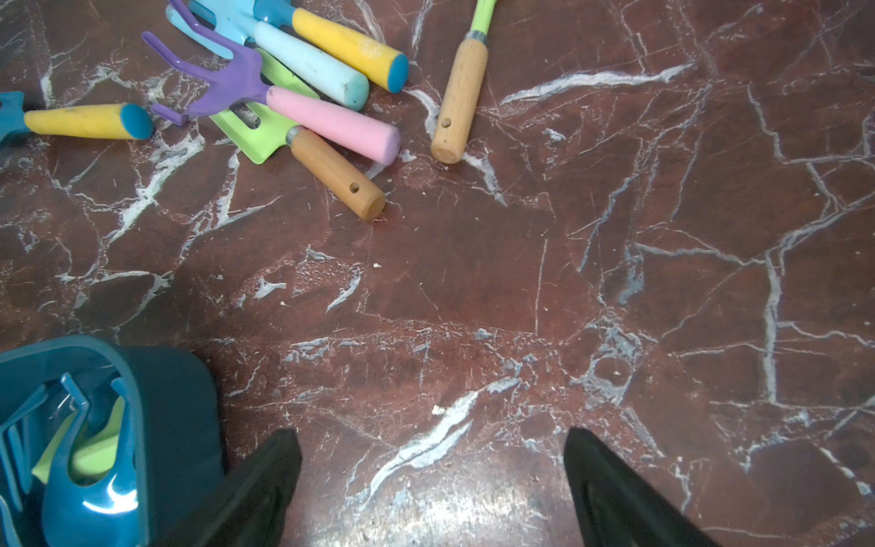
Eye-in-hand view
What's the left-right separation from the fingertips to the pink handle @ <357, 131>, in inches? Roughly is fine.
2 inches left, roughly.
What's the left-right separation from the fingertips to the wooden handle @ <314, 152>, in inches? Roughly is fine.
3 inches left, roughly.
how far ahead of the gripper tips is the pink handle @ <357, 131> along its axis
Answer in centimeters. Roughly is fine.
Looks like 17 centimeters.
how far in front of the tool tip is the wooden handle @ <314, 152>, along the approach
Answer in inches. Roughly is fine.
7 inches forward.
